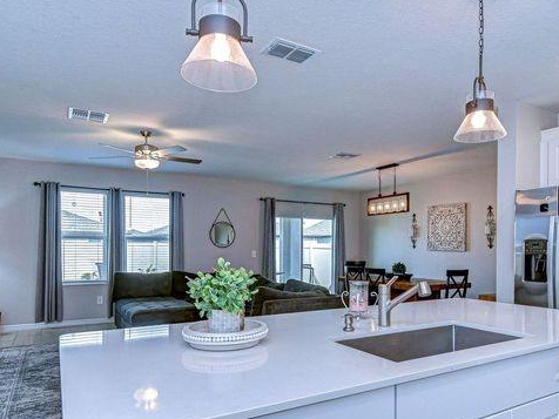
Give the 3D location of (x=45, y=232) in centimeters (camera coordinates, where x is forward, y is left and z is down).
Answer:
(675, 354, 37)

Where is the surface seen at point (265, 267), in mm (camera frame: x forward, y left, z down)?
(8461, 246, 1153)

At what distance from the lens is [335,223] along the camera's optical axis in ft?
31.3

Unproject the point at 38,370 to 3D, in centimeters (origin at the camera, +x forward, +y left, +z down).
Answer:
(442, 243, 164)

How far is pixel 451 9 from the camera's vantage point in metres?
2.34

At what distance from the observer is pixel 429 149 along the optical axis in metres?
5.57

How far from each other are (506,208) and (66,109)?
4.22m

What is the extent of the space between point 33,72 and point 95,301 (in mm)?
4594

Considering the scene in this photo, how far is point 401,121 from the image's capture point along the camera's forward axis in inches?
174

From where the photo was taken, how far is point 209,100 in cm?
396

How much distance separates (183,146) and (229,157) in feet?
2.69

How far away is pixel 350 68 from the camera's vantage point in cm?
316

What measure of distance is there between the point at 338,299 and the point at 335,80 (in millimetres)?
2236

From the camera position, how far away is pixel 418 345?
6.70 ft

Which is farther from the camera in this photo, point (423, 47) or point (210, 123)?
point (210, 123)

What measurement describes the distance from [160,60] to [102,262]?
4.94 meters

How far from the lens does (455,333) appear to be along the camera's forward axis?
214 centimetres

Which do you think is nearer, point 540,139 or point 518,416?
point 518,416

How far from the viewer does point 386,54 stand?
2.91 metres

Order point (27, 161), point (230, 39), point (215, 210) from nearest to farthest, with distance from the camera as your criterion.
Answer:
point (230, 39), point (27, 161), point (215, 210)

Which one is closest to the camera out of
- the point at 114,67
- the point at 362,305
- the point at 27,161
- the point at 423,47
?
the point at 362,305

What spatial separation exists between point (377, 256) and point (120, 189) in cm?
547
